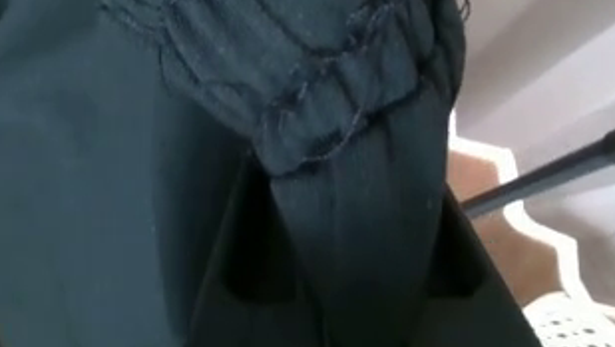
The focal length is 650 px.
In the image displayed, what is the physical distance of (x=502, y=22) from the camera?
1082mm

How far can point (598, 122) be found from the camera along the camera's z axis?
105.0 cm

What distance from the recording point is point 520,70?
3.725 ft

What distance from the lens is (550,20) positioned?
99.7cm

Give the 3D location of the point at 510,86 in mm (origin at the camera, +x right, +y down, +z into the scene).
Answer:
(372, -160, 1183)

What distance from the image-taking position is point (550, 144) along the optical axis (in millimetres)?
1201

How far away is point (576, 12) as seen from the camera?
37.08 inches

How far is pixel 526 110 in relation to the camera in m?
1.178

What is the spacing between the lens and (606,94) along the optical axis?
3.305 ft

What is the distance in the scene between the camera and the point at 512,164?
1.281m
